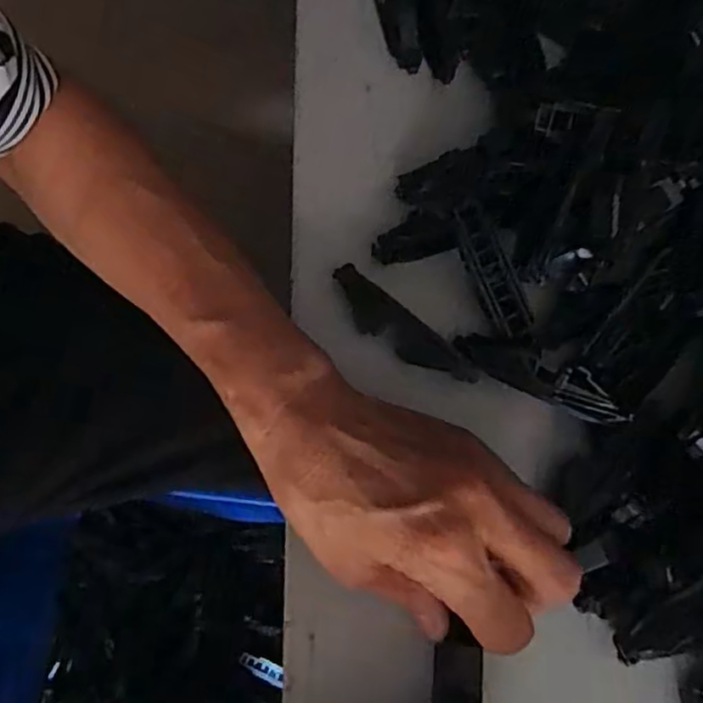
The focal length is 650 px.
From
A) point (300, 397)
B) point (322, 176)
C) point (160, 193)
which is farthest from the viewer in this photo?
point (322, 176)

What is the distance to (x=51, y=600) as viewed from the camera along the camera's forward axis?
64.8 centimetres

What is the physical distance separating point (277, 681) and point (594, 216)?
59.4cm

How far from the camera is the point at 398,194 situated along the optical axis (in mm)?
329

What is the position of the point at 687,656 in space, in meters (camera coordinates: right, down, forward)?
(0.137, 0.124, 0.279)

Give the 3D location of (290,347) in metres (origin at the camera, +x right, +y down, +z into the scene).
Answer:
(-0.026, -0.002, 0.271)

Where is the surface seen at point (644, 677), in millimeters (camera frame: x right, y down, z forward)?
(121, 134, 281)

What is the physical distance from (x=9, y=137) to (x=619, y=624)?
334mm

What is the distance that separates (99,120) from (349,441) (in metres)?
0.195

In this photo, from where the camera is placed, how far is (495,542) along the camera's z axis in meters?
0.235

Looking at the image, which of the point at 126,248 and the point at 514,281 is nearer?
the point at 126,248

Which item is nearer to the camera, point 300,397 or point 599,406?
point 300,397

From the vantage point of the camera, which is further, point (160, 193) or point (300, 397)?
point (160, 193)

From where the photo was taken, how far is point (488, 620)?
0.234 metres

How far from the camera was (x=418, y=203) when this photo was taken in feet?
1.069

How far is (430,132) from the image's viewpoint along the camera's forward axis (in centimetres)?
33.7

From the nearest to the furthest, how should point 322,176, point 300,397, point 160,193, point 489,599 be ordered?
point 489,599
point 300,397
point 160,193
point 322,176

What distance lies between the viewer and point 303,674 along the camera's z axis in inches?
10.78

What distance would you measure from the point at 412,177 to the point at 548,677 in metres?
0.235

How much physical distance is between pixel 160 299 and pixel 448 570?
6.28 inches

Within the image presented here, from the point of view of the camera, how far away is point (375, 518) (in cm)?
23.3

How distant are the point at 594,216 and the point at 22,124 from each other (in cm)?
26.3

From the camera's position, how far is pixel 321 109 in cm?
33.9
